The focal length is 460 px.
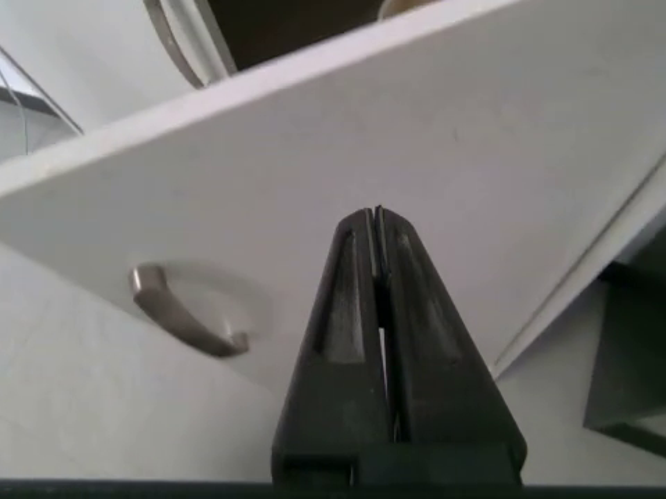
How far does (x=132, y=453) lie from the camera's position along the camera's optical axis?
3.190 feet

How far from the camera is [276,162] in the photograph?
153mm

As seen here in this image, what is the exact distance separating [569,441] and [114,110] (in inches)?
35.41

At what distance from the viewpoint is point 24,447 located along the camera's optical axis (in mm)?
1030

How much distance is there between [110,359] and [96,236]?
1.032 meters

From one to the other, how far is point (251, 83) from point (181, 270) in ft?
0.300

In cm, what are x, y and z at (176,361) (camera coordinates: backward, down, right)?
(-101.8, 24.9, -34.8)

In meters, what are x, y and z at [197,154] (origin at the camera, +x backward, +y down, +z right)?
(-0.140, -0.029, -0.041)

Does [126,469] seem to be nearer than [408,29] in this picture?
No

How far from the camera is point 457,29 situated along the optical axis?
13.1 cm

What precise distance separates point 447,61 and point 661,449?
0.941 m

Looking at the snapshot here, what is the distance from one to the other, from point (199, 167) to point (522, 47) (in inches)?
4.37

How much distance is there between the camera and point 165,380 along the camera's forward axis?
39.79 inches

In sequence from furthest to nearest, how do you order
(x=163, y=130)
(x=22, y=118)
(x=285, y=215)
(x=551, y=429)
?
(x=22, y=118) → (x=551, y=429) → (x=285, y=215) → (x=163, y=130)

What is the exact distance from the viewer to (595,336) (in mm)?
876

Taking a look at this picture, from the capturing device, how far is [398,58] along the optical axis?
0.134 m

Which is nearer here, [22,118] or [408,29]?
[408,29]

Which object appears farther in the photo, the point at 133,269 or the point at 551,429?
the point at 551,429

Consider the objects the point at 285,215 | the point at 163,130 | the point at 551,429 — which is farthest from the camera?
the point at 551,429

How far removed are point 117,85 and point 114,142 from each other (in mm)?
342

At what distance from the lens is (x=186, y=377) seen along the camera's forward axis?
1003mm

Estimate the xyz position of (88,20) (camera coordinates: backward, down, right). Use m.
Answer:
(-0.353, -0.179, -0.190)

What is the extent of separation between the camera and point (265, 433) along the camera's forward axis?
0.926 meters
